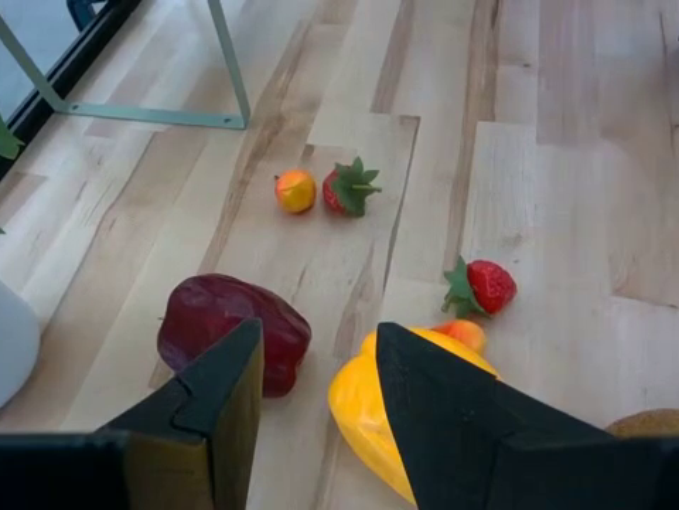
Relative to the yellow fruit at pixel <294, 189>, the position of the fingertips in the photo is lower.
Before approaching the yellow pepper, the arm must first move 24 mm to the right and 74 mm down.
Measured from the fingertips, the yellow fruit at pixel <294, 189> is 227 mm away.
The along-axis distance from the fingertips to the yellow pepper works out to 78 mm.
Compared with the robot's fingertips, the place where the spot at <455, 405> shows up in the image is lower.
